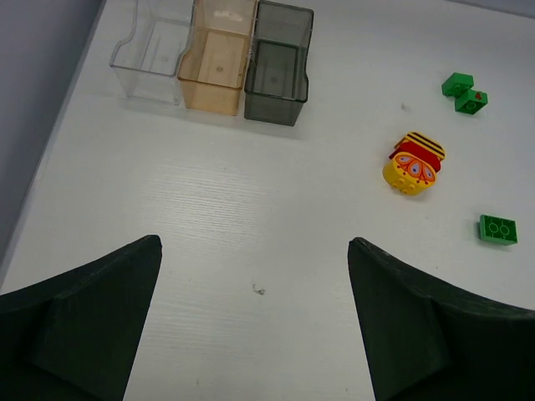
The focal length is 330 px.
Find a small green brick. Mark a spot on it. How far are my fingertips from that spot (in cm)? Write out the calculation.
Where the fingertips would meet: pixel (252, 242), depth ≈ 14.9 cm
Small green brick: pixel (496, 230), depth ≈ 42.7 cm
Ahead = object depth − fingertip depth = 42.7 − 14.9 = 27.8 cm
Right of the fingertips ≈ 31.3 cm
Down from the fingertips ≈ 1.5 cm
Total distance = √(ahead² + right² + down²) = √(27.8² + 31.3² + 1.5²) = 41.9 cm
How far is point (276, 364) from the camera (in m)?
0.363
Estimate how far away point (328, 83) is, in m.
0.495
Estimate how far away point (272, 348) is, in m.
0.368
